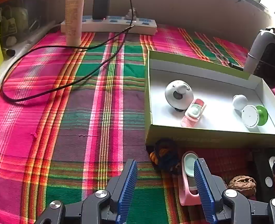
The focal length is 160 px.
Give me the range from the camera to the pink clip seen at (188, 188).
The camera is 11.7 centimetres from the pink clip seen at (188, 188).
Which one's further back, the point at (95, 147) or the point at (185, 74)?
The point at (185, 74) is the more distant one.
Relative to the camera, is the point at (98, 140) nearer than the point at (57, 61)? Write 1 for yes and 0 for no.
1
farther from camera: the point at (232, 212) or the point at (134, 151)?
the point at (134, 151)
Can you measure the point at (98, 140) to the pink clip seen at (188, 188)?
Roughly 10.1 centimetres.
At what distance from the camera does the point at (181, 119) appear?
Maybe 19.2 centimetres.
